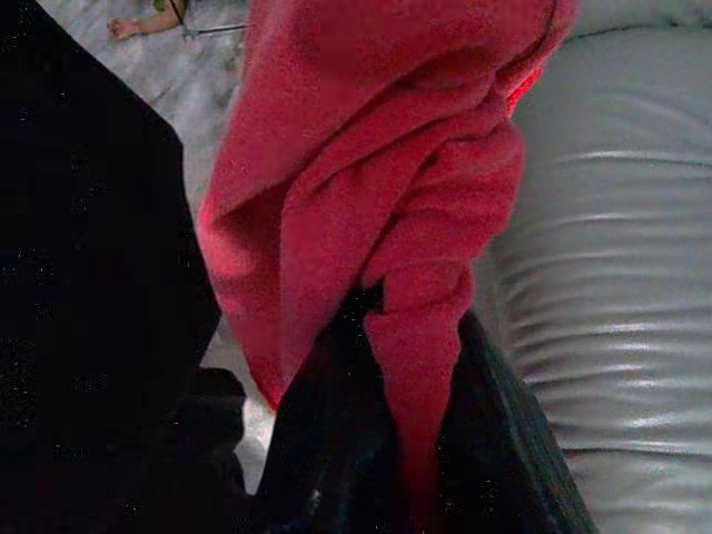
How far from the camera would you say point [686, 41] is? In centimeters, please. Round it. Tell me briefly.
From the viewpoint of this photo, point [686, 41] is 35 cm away.
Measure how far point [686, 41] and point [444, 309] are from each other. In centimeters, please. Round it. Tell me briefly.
The 3D distance between point [686, 41] and point [444, 309] comes to 42 cm.
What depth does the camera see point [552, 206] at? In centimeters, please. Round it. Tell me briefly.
Point [552, 206] lies at roughly 33 cm from the camera.
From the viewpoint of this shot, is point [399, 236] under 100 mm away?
Yes
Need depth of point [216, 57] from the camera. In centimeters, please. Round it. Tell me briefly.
From the lens, point [216, 57] is about 94 cm away.
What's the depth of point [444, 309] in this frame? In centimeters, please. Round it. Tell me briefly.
The estimated depth of point [444, 309] from the camera is 6 cm.
